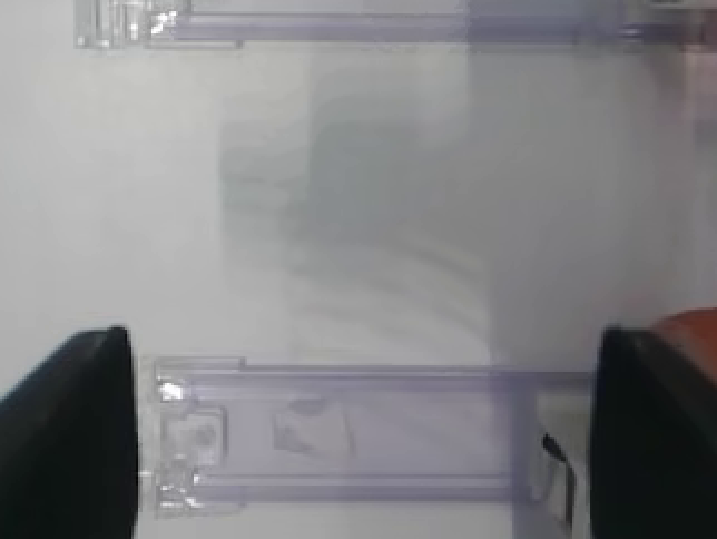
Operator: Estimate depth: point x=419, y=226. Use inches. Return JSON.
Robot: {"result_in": 10.4}
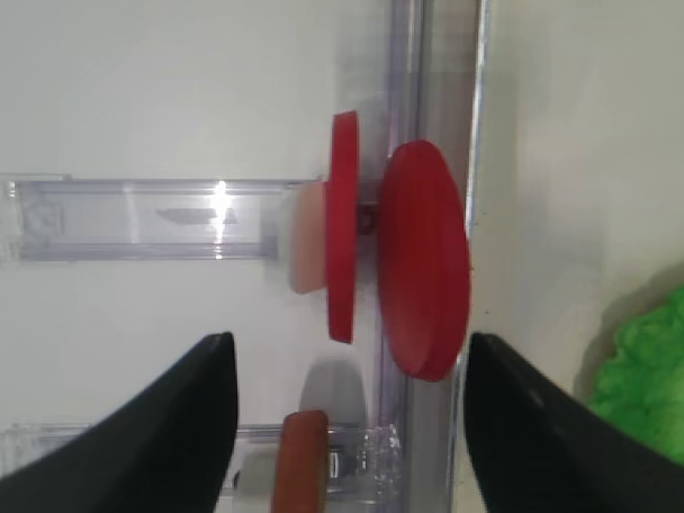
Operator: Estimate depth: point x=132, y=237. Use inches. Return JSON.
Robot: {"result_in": 9.4}
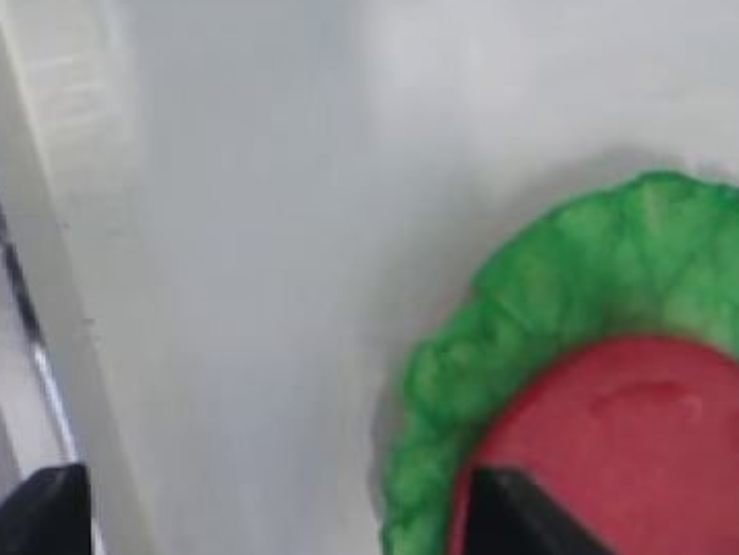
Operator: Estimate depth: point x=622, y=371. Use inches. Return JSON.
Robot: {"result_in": 8.0}
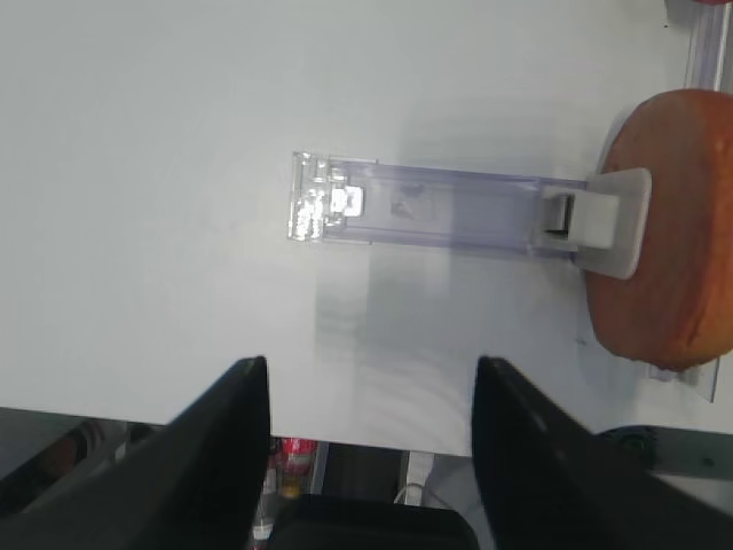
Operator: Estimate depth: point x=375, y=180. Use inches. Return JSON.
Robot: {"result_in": 9.7}
